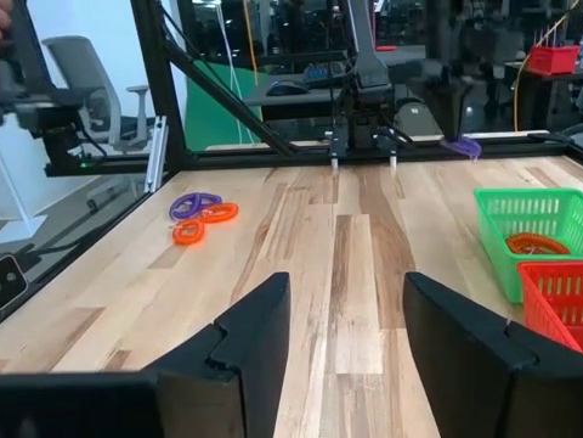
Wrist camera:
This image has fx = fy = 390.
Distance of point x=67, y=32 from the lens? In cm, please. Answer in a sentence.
Point x=67, y=32 lies at roughly 268.4cm from the camera.
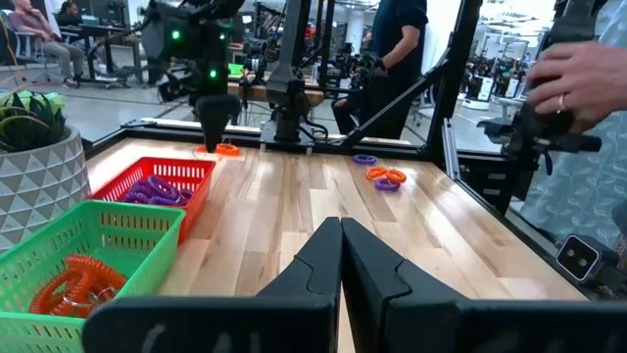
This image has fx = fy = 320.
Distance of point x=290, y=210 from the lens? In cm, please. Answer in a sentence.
Point x=290, y=210 lies at roughly 49.1cm from the camera.
